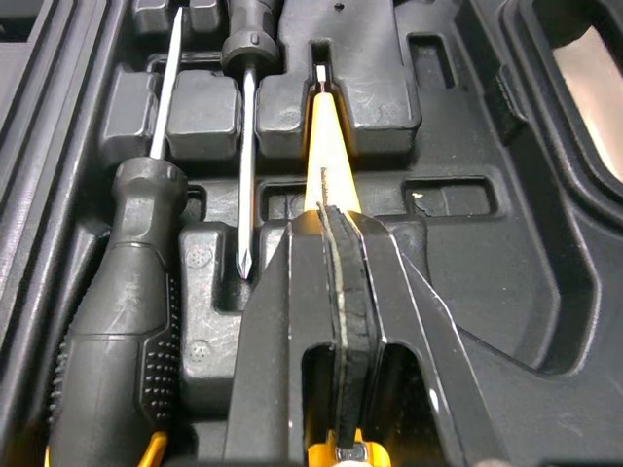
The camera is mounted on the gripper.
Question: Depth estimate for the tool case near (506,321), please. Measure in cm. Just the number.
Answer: 10.0

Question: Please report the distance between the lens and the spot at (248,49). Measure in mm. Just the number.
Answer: 128

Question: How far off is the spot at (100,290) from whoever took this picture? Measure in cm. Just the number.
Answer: 8.4

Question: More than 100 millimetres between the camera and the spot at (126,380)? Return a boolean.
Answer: False

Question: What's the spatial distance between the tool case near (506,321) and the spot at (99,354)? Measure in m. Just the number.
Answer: 0.097

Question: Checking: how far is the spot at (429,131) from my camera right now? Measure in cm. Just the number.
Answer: 12.8

